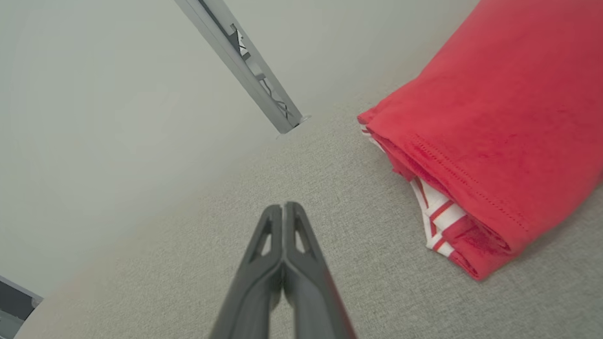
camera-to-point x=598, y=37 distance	198 mm
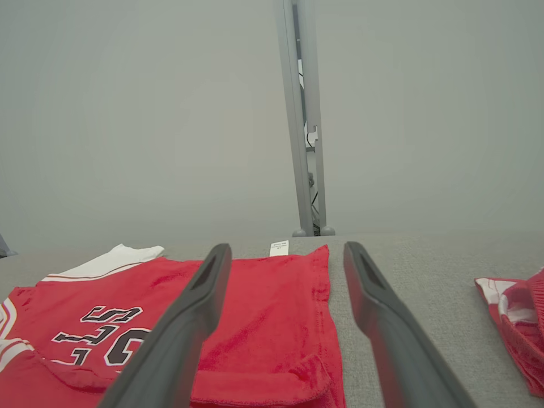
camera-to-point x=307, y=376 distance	191 mm
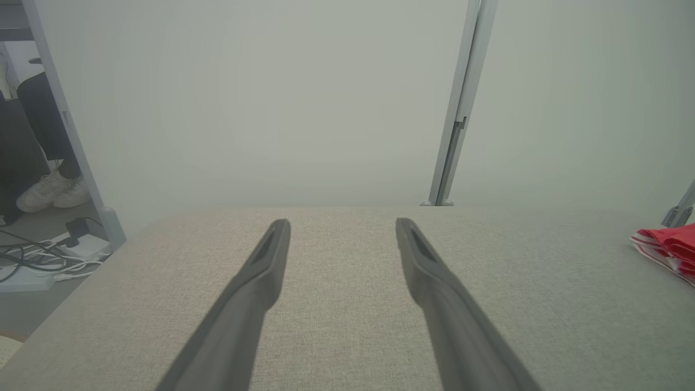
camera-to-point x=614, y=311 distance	298 mm
